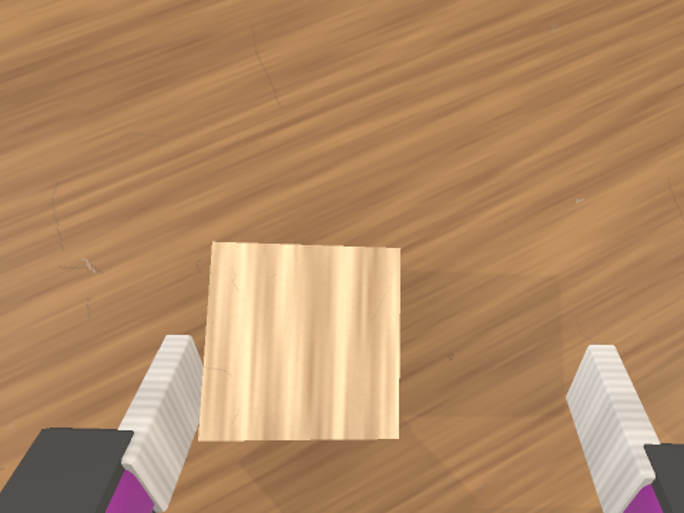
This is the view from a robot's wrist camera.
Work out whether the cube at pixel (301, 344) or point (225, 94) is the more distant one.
point (225, 94)

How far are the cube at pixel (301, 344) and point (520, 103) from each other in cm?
roughly 10.2 cm

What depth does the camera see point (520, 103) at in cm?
roughly 13.8 cm

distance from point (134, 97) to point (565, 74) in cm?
roughly 12.9 cm

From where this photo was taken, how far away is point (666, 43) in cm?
roughly 14.2 cm

